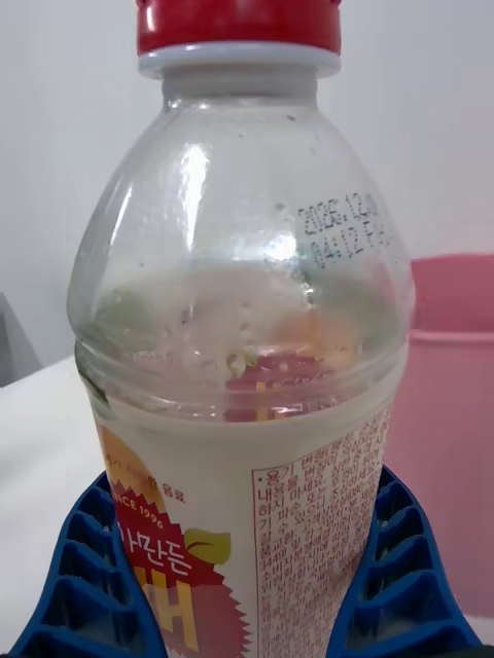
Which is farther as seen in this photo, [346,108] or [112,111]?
[112,111]

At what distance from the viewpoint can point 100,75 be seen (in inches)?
22.19

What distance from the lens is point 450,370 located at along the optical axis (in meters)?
0.21

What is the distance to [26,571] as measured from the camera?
0.39 metres

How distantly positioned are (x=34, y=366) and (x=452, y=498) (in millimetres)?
1415

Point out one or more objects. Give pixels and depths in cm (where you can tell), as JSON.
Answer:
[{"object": "bottle", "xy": [242, 339]}, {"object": "pink bin", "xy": [453, 411], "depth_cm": 22.0}]

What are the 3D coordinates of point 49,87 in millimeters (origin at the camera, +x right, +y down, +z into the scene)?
(-318, -404, 660)

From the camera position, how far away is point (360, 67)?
334 mm

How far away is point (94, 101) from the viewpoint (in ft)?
1.96

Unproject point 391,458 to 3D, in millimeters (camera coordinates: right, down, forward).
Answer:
(97, 82, 263)

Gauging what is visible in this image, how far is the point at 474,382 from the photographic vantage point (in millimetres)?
207

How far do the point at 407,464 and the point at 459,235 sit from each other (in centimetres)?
19.9

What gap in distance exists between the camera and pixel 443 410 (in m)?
0.22

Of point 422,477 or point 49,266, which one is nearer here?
point 422,477

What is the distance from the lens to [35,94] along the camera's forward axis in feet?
2.28

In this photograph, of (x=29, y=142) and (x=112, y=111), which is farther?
(x=29, y=142)

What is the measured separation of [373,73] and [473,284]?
192mm

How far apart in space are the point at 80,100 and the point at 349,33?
1.506 ft
